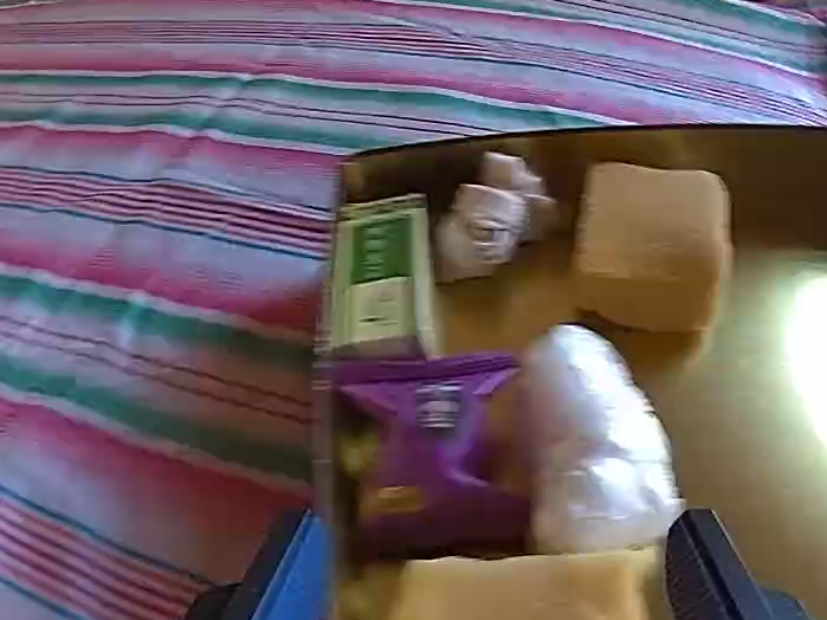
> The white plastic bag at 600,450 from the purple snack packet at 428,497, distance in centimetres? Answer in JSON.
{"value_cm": 5.0}
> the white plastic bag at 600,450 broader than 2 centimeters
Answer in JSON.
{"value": true}
